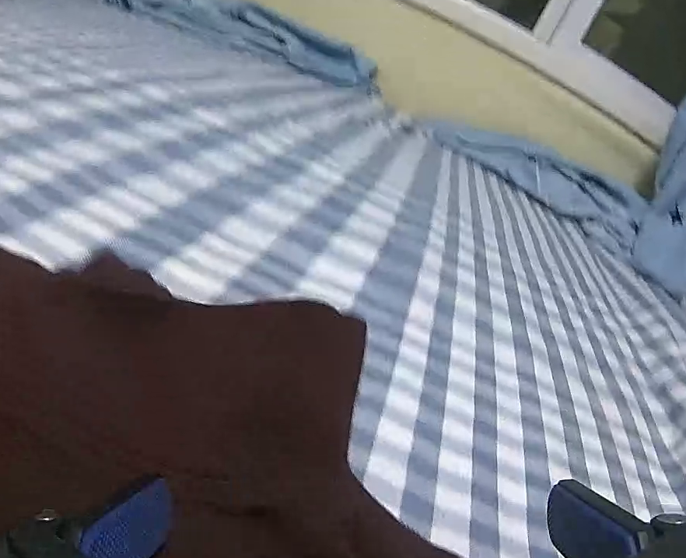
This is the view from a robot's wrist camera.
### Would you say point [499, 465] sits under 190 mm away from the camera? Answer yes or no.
No

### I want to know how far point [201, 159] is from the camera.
425 mm

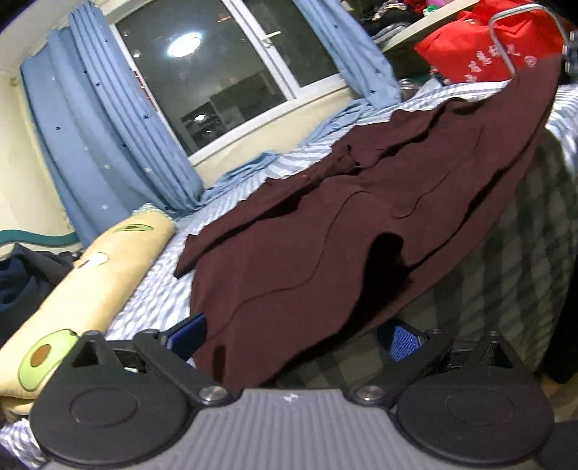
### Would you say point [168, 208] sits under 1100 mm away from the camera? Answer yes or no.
No

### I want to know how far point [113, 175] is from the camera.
1319 mm

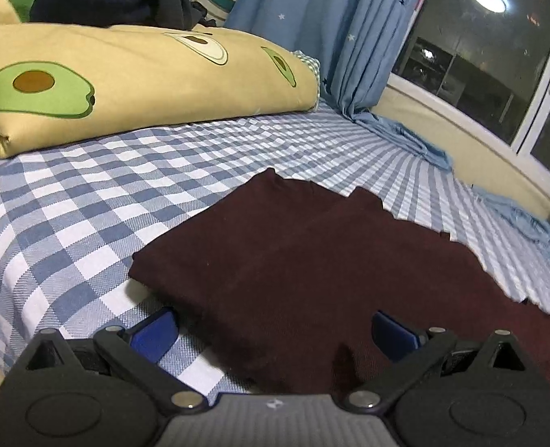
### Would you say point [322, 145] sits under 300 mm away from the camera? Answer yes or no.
No

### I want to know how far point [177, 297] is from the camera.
137 mm

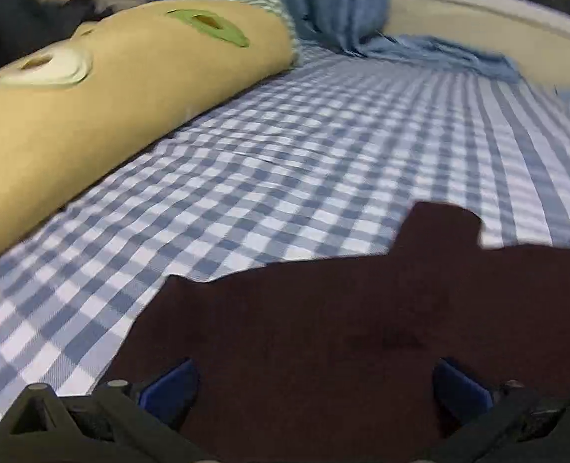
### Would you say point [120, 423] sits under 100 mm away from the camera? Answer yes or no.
Yes

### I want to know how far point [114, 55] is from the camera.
340 mm

